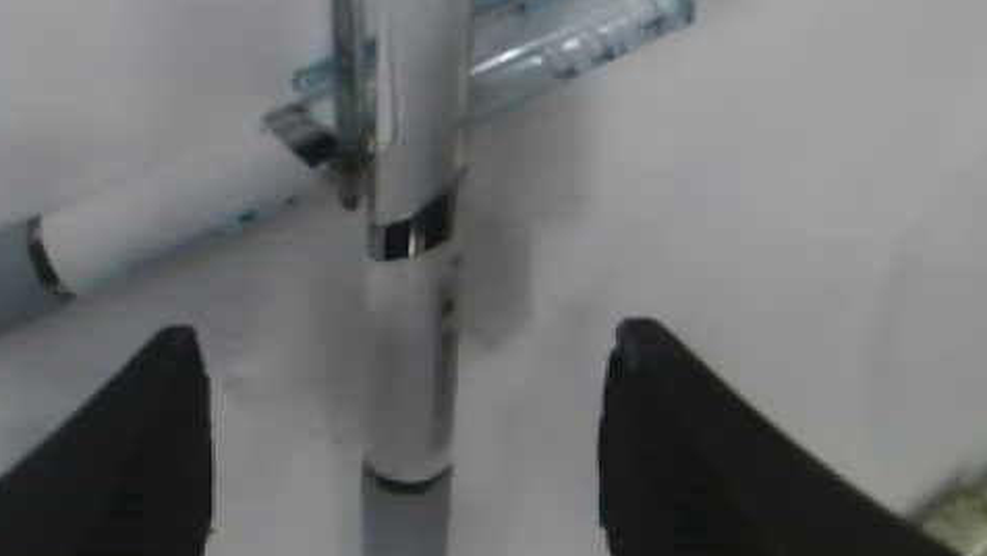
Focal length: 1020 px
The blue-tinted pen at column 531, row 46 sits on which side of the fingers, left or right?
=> Right
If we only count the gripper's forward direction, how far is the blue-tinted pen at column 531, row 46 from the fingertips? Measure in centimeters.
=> About 2 cm
